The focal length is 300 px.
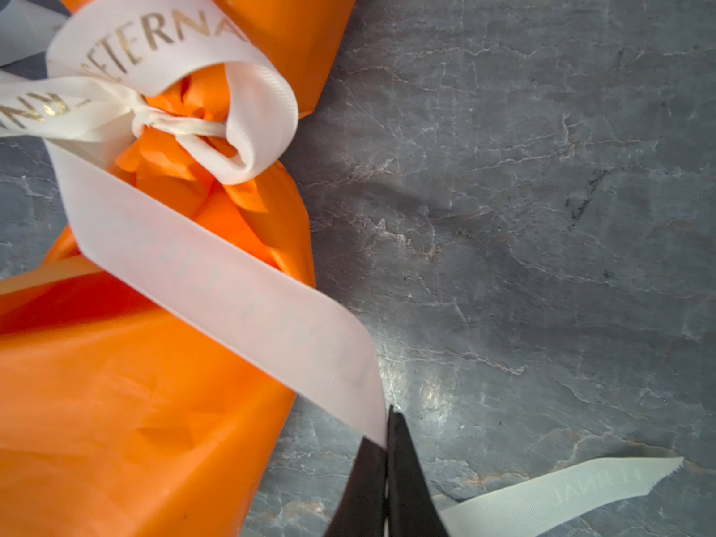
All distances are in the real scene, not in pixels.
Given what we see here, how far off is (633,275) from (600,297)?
0.02m

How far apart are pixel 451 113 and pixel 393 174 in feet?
0.14

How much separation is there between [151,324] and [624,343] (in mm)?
225

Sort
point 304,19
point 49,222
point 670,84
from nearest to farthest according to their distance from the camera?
1. point 304,19
2. point 670,84
3. point 49,222

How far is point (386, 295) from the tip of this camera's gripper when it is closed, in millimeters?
86

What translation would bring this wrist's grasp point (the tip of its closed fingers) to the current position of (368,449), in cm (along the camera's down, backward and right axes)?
(-0.5, 1.8, -0.5)

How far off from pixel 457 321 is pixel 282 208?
4.31 inches

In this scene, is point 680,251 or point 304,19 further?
point 680,251

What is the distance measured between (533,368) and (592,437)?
0.05 meters

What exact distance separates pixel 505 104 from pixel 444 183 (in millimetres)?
51

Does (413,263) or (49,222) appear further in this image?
(49,222)

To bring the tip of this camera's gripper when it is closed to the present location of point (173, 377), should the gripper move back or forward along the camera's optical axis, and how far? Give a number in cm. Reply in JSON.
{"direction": "forward", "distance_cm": 2.9}

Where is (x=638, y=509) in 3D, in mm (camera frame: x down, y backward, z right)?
(128, -160, 159)

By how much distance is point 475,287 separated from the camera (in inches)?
6.50

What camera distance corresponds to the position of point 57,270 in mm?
109

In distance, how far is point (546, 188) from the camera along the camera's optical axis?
0.506ft

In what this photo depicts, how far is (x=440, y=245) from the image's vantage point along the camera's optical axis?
0.546ft

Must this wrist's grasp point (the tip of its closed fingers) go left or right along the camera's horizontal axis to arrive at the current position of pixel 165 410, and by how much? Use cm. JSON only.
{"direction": "left", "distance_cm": 8.0}

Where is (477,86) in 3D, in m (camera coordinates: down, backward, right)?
(-0.093, -0.156, 0.065)

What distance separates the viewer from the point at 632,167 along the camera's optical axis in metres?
0.15

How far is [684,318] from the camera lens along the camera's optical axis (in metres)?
0.15

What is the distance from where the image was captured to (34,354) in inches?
4.32

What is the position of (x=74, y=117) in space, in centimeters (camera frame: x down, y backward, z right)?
(-4.9, -11.2, -9.7)

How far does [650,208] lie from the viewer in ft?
0.48

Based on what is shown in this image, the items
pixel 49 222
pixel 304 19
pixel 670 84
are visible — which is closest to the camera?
pixel 304 19

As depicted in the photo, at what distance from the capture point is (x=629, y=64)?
14.2 centimetres
